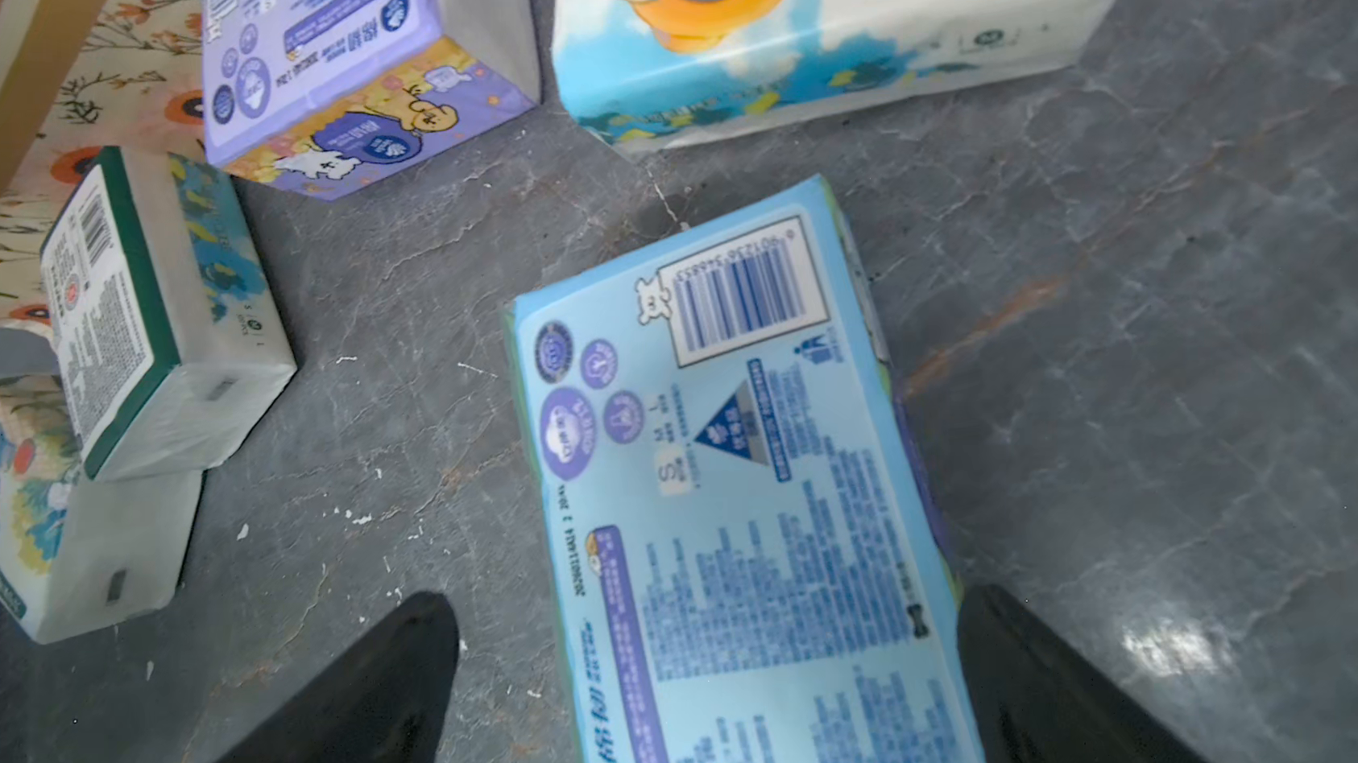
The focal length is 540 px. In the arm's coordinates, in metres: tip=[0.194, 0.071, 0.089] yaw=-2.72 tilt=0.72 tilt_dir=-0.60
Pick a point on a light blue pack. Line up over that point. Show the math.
Light blue pack: at (757, 583)
Where the gripper would land: (759, 570)
Error right in the image ≈ 0.000 m
Error up in the image ≈ -0.002 m
Image right, in the arm's axes = (cos(yaw), sin(yaw)) = (cos(-2.72), sin(-2.72)) = (-0.912, -0.409)
Image up, in the arm's axes = (-sin(yaw), cos(yaw)) = (0.409, -0.912)
Move = error right × image right + error up × image up = 0.000 × (-0.912, -0.409) + (-0.002) × (0.409, -0.912) = (-0.001, 0.002) m
Target = tip + move = (0.194, 0.071) + (-0.001, 0.002) = (0.193, 0.073) m
Distance to move = √((-0.001)² + 0.002²) = 0.002 m
Lined up to begin with (within 0.02 m)? 0.002 < 0.02, so yes
